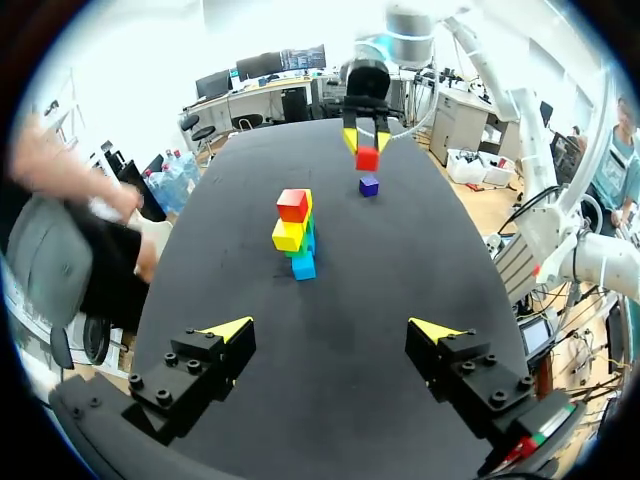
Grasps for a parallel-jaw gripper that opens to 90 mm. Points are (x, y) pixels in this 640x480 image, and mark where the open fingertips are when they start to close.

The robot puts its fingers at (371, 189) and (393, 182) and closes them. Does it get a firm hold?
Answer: No

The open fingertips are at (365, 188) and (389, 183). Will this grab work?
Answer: No

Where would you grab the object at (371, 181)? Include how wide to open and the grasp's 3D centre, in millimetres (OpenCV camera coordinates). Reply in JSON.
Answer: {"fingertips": [[354, 194], [381, 185]], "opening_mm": 68, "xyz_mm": [80, -115, 427]}

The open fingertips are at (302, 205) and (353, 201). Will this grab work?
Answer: No

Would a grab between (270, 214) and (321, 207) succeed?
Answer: Yes

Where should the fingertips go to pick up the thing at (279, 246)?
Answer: [[272, 216], [316, 213]]

